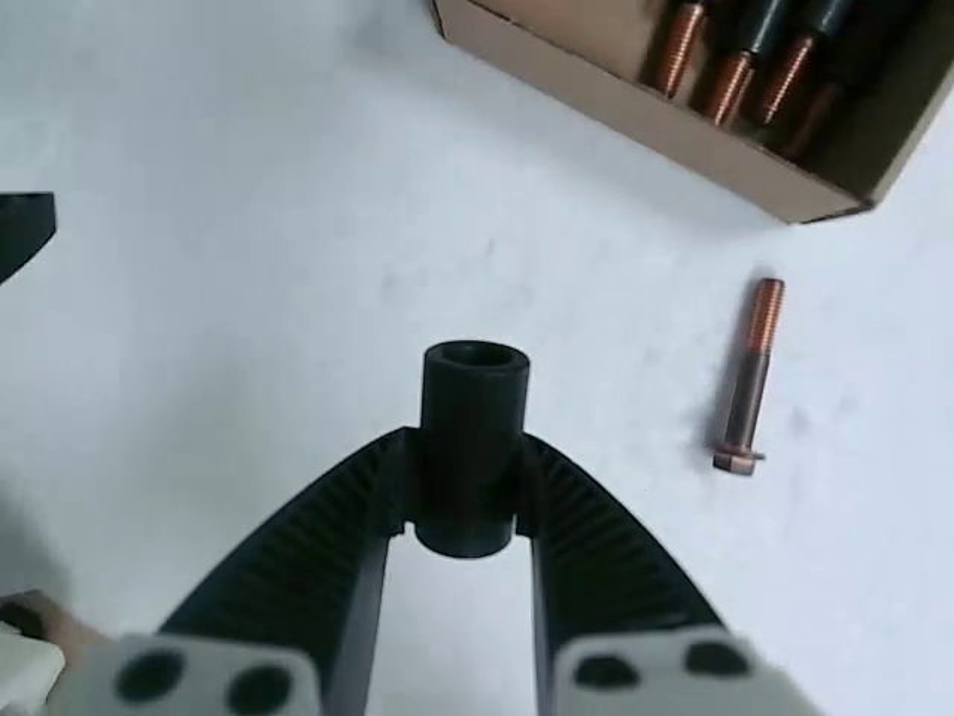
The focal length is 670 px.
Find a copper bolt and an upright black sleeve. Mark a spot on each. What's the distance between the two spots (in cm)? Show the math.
Copper bolt: at (746, 375), depth ≈ 24.8 cm
Upright black sleeve: at (473, 419), depth ≈ 12.4 cm
Difference in the image plane ≈ 9.8 cm
Depth difference = 24.8 − 12.4 = 12.4 cm
Distance = √(difference in the image plane² + depth difference²) = √(9.8² + 12.4²) = 15.8 cm
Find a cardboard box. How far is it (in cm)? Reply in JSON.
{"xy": [641, 112], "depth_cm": 21.6}
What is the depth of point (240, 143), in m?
0.251
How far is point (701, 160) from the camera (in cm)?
23.1
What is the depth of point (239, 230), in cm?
25.6
